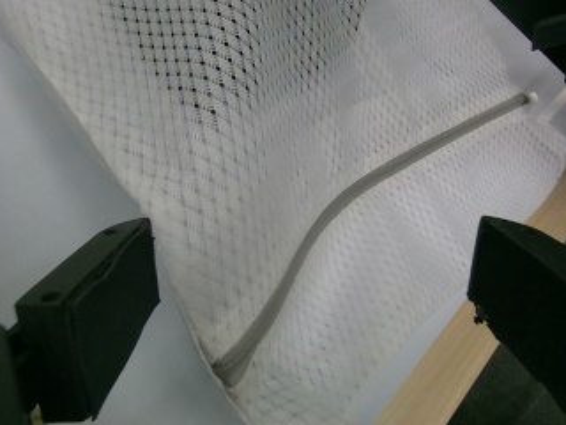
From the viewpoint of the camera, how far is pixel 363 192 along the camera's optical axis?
0.27m

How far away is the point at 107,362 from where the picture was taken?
2.90 inches

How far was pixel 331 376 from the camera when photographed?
0.679ft

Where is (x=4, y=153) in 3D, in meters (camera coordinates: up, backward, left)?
(0.030, -0.191, 0.142)

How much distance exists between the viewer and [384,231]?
0.846ft

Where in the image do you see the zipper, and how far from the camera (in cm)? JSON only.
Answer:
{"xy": [310, 238], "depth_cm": 23.4}

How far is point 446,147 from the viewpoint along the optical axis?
31.6 cm

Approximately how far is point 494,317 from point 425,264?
17.5 cm

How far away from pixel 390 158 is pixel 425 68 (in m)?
0.11

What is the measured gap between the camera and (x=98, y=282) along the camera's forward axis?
71mm

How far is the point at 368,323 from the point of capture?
22.6 centimetres

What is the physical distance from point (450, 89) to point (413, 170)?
0.367 ft

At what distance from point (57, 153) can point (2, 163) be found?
1.00 inches

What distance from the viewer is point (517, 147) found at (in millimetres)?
355

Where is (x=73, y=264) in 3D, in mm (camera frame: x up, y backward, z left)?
(-10, -75, 42)

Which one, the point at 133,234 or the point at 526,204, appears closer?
the point at 133,234

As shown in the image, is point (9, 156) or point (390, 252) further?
point (390, 252)

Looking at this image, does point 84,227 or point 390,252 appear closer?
point 84,227
